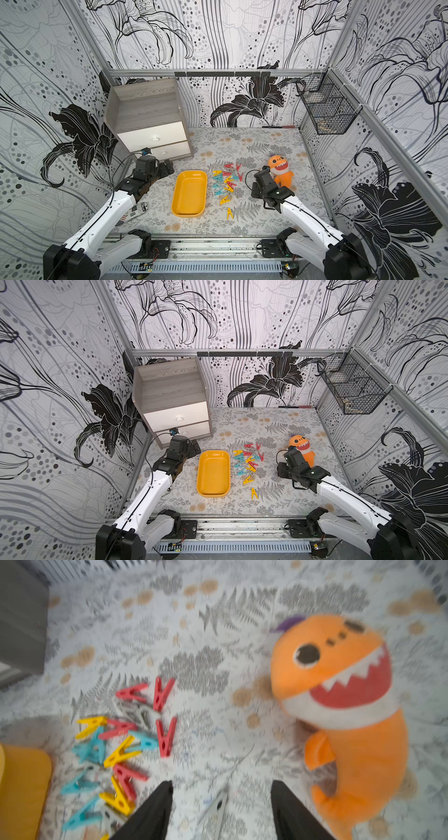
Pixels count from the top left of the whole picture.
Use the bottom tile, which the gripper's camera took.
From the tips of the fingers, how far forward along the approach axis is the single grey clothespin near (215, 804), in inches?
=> Approximately 2.5 in.
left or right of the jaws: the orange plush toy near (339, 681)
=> Right.
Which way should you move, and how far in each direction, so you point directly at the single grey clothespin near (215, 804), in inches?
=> 0.3 in left and 4.6 in down.
